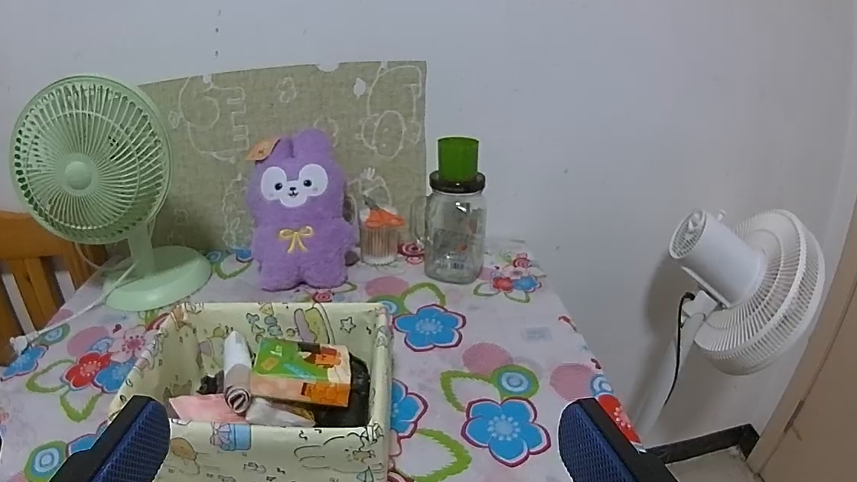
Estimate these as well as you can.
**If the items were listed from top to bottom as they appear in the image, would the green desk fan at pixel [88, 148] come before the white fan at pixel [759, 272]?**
yes

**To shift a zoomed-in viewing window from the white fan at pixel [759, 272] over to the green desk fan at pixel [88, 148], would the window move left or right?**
left

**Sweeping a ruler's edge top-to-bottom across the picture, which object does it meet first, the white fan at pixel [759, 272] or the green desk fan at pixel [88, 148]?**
the green desk fan

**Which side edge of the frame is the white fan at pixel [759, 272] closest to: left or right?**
right

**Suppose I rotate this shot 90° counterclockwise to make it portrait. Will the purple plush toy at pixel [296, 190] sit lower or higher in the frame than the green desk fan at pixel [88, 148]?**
higher

